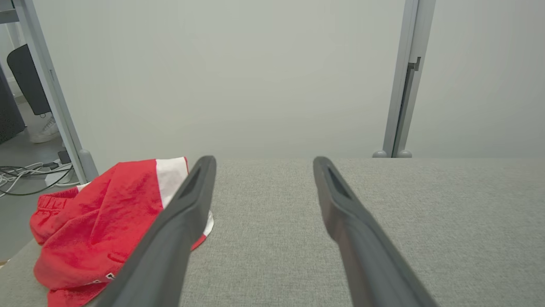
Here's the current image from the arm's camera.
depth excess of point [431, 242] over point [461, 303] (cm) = 6
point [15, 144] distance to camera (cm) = 152
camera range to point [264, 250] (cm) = 27
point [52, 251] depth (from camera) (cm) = 23
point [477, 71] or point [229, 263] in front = point [229, 263]
